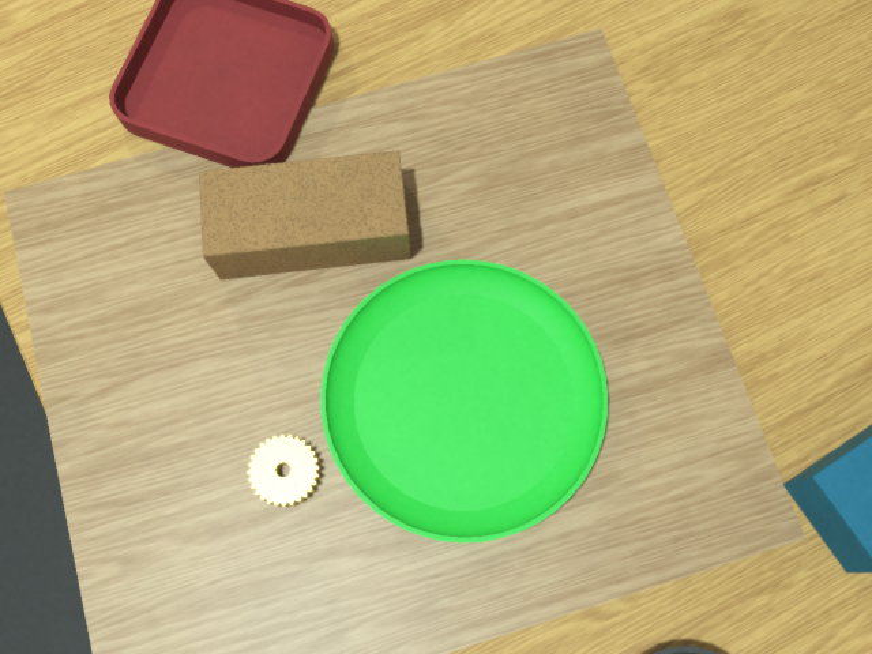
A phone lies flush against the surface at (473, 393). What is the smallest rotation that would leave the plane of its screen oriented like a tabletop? 0 deg
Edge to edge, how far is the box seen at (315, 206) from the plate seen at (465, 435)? 1.2 cm
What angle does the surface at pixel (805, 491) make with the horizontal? 90 deg
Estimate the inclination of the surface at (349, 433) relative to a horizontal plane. 25 deg
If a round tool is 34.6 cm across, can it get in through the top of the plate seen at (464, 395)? no
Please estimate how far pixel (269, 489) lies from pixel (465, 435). 12.2 cm
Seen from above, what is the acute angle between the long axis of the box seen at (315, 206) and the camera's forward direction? 85 deg
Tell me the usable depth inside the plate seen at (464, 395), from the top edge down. 1.3 cm
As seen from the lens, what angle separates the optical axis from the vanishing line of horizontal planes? 75 deg
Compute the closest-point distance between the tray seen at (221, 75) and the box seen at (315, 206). 1.5 cm
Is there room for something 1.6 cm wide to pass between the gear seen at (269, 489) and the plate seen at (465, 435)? no
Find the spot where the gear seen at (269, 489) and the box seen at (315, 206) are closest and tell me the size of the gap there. 10.7 cm
